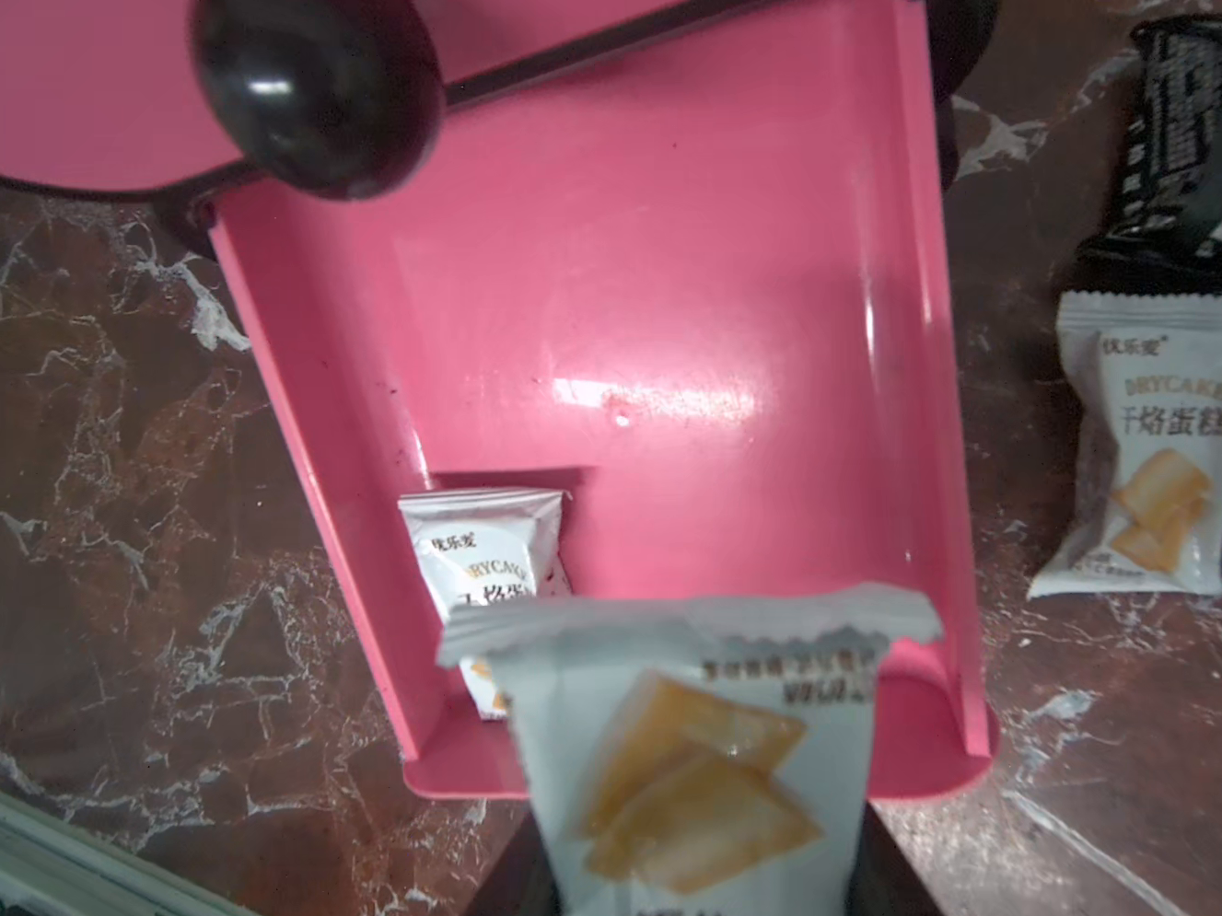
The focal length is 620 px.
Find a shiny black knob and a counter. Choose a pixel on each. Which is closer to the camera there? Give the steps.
Shiny black knob: at (317, 72), depth ~ 7.8 cm
Counter: at (1169, 837), depth ~ 18.8 cm
Comparison: 7.8 < 18.8
Answer: shiny black knob
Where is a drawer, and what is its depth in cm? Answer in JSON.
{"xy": [689, 339], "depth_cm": 17.0}
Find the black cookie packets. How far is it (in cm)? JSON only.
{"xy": [1216, 140], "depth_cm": 15.8}
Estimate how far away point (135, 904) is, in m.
0.31
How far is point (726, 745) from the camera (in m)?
0.07
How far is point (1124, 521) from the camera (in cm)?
16.9
